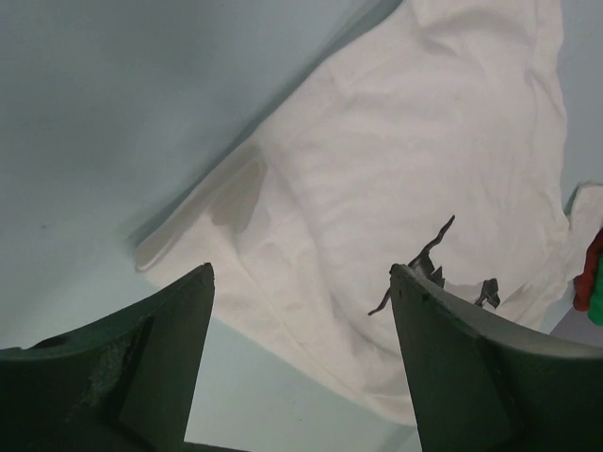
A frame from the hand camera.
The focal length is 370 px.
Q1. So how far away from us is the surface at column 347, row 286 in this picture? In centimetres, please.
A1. 29.0 centimetres

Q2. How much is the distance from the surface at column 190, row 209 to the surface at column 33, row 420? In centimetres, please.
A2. 13.8 centimetres

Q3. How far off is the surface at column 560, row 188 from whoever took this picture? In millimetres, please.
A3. 443 millimetres

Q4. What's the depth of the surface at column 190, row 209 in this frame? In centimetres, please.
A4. 18.7 centimetres

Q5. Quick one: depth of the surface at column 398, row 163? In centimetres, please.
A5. 25.9 centimetres

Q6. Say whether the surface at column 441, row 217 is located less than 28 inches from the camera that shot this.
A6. yep

